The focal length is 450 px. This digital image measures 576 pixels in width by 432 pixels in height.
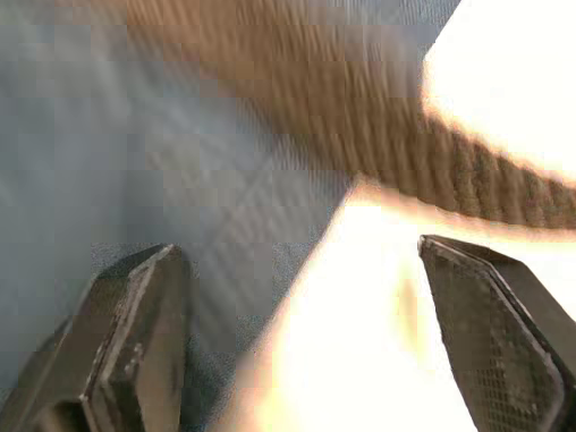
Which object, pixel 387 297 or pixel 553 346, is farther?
pixel 387 297

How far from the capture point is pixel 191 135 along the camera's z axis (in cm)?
10.7

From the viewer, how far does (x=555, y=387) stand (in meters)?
0.06

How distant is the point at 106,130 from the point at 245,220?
1.58 inches

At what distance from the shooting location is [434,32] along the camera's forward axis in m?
0.13

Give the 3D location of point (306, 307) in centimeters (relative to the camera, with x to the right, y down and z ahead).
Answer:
(0.4, 2.2, 10.6)

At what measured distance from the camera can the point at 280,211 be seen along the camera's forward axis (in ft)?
0.35

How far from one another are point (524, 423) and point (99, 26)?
0.12 m

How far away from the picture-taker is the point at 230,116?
108 millimetres

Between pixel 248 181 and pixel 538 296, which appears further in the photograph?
pixel 248 181

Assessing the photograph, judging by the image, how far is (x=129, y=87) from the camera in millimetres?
108

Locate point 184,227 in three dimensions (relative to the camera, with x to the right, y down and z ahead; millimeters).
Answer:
(-24, 3, 102)

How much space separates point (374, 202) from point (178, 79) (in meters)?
0.06

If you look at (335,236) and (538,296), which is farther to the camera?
(335,236)

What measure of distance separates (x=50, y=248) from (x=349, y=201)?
69 mm

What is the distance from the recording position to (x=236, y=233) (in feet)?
0.34

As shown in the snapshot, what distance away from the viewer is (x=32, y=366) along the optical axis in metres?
0.06

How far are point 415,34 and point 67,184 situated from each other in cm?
9.9

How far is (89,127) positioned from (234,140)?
0.04 metres

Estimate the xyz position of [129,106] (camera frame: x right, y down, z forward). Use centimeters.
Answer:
(-3.9, -2.7, 10.8)

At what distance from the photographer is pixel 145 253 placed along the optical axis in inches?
3.22
